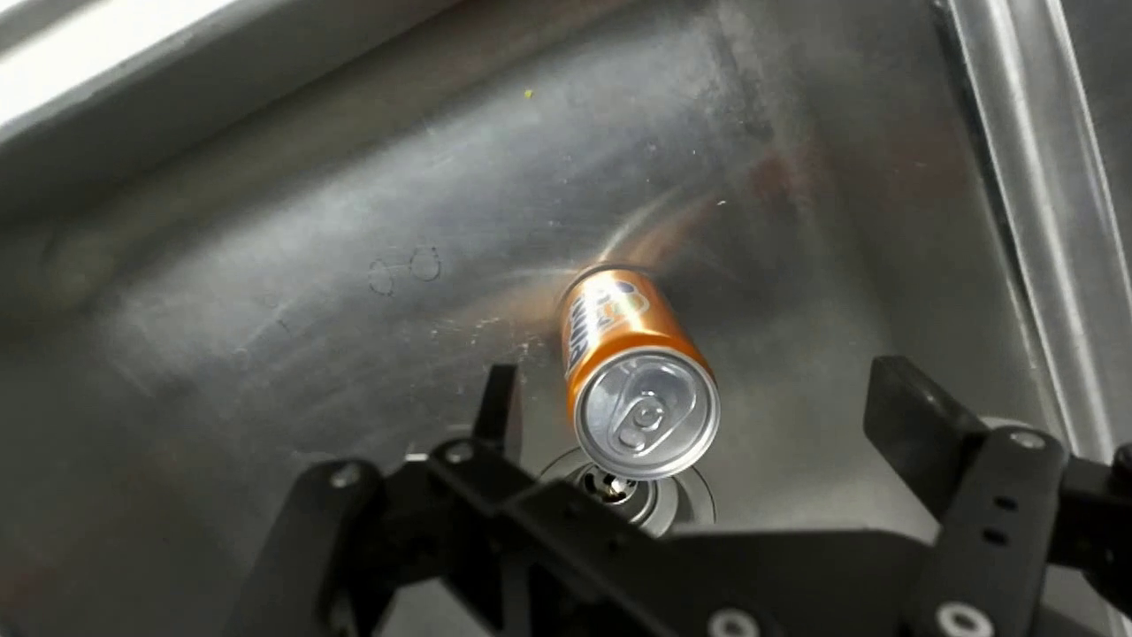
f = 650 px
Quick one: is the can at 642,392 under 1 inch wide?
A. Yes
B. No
B.
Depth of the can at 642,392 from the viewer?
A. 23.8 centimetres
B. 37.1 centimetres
A.
